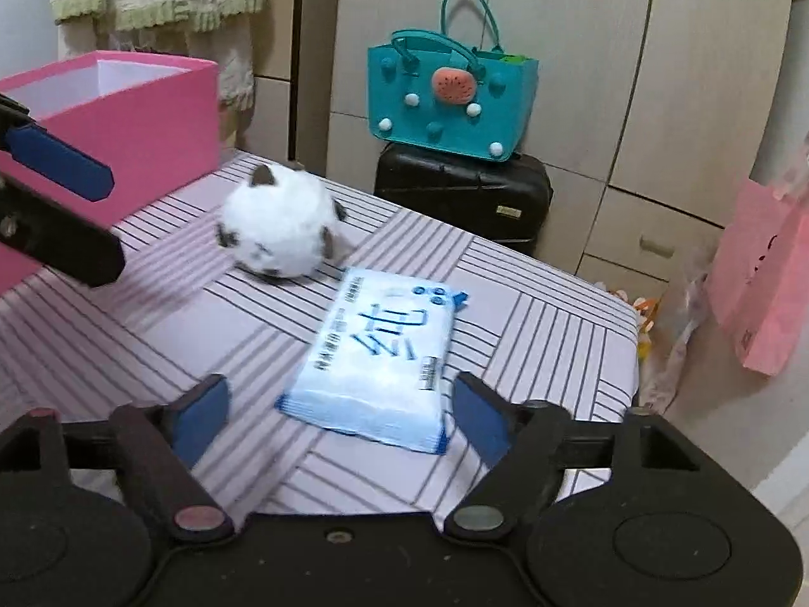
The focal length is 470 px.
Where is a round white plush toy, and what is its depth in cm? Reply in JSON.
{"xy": [280, 221], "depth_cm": 28.4}
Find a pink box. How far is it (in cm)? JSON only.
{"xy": [142, 116], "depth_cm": 34.1}
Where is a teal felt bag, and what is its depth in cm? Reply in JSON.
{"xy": [434, 92], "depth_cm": 79.7}
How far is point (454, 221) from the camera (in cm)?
90.4
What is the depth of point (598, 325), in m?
0.307
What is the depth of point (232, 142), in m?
1.270
